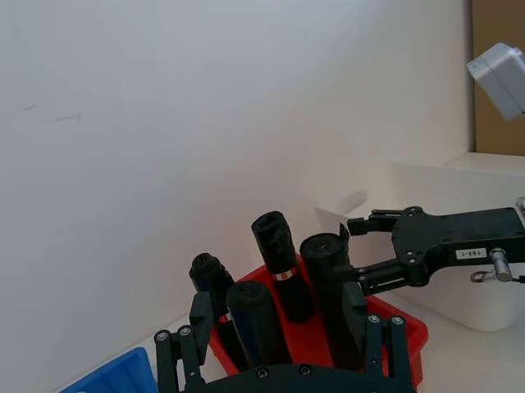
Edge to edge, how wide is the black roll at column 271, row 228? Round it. I'd say 4 centimetres.
